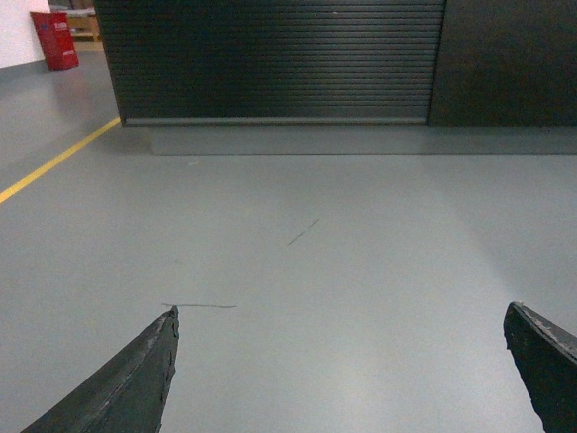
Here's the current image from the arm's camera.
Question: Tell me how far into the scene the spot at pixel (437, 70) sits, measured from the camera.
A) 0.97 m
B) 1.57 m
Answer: B) 1.57 m

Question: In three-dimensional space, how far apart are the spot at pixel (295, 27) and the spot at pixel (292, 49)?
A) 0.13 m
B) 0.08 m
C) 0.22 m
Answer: B) 0.08 m

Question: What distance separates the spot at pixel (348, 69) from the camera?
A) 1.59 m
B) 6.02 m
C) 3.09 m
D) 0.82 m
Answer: A) 1.59 m

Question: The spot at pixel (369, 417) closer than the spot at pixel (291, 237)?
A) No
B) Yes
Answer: B) Yes

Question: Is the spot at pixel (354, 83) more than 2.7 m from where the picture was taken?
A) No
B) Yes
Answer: A) No

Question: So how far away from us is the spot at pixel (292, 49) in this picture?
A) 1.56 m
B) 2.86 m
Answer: A) 1.56 m

